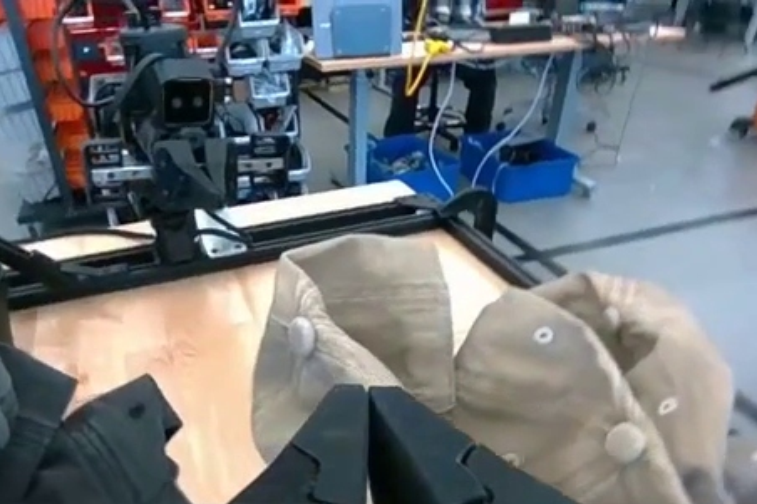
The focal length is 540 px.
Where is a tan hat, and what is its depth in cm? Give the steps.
Position in the image: (548, 409)
Opposite edges: (466, 342), (674, 470)
Size in the image = √((674 − 466)² + (470 − 342)²) = 244 px
Actual size ≈ 11.5 cm
Depth = focal length × actual size ÷ size in the image = 540 × 11.5 ÷ 244 = 25.5 cm
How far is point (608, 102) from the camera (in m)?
4.11
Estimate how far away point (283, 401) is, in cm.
23.5
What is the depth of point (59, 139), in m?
2.55
